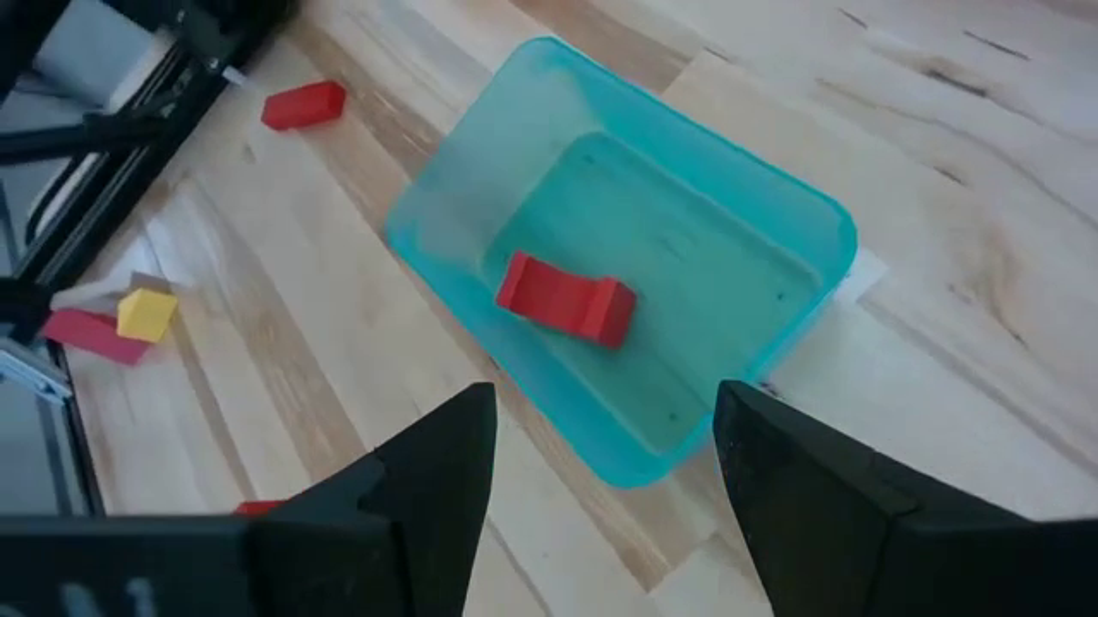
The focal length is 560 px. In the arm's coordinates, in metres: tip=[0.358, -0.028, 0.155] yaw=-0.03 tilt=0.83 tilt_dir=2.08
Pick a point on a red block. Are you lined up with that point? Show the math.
Red block: pixel (585, 317)
Where the gripper would land if lowered vertically: (760, 456)
Error right in the picture: about -0.074 m
Error up in the picture: about 0.069 m
Picture right, in the arm's axes = (cos(yaw), sin(yaw)) = (cos(-0.03), sin(-0.03)) = (1.000, -0.030)
Picture up, in the arm's axes = (-sin(yaw), cos(yaw)) = (0.030, 1.000)
Move = error right * picture right + error up * picture up = -0.074 * (1.000, -0.030) + 0.069 * (0.030, 1.000) = (-0.072, 0.071) m
Goal = tip + move = (0.358, -0.028) + (-0.072, 0.071) = (0.286, 0.043) m
Length of the move = sqrt((-0.072)^2 + 0.071^2) = 0.101 m
Lined up (within 0.02 m)? 0.101 >= 0.02, so no
